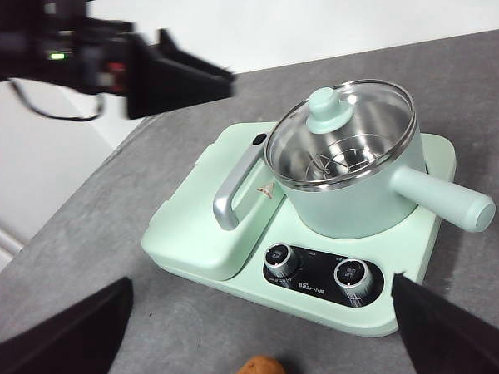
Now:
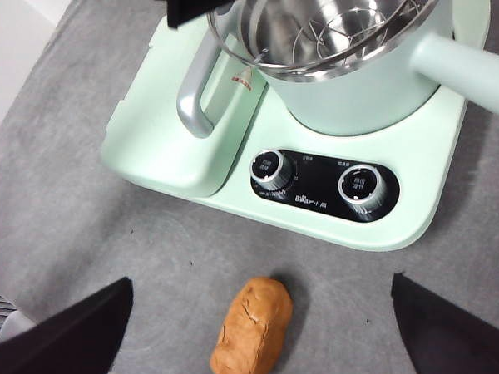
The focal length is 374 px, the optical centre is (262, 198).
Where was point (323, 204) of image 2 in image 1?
[322, 291]
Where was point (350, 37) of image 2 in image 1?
[349, 167]
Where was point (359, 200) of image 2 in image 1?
[351, 286]
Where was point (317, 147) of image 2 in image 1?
[319, 245]
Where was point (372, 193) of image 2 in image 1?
[361, 280]
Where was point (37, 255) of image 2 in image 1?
hidden
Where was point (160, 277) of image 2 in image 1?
[169, 357]
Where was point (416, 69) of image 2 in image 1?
[395, 190]
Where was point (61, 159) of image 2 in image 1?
[99, 249]
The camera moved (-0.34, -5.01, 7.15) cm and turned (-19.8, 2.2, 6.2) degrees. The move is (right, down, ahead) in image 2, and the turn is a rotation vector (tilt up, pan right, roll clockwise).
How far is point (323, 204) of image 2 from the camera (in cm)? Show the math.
Same point in image 1: (322, 291)
Lens distortion: small
With the camera's turn undone = (322, 291) rotated by (19.8, -2.2, -6.2) degrees = (309, 154)
Disparity in y = 154 - 204 = -50 px
Pixels from centre = 154 - 198 = -44 px
Depth = (focal length * move down - pixels from centre * move ahead) / disparity = (374 * (-5.01) - (-44) * 7.15) / (-50) = (-1873.74 - (-314.6)) / (-50) = -1559.14 / (-50) = 31.2 cm
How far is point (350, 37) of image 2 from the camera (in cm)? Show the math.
Same point in image 1: (349, 167)
Lens distortion: small
With the camera's turn undone = (349, 167) rotated by (19.8, -2.2, -6.2) degrees = (330, 19)
Disparity in x = 330 - 350 = -20 px
Pixels from centre = 330 - 262 = 68 px
Depth = (focal length * move right - pixels from centre * move ahead) / disparity = (374 * (-0.34) - 68 * 7.15) / (-20) = (-127.16 - 486.2) / (-20) = -613.36 / (-20) = 30.7 cm
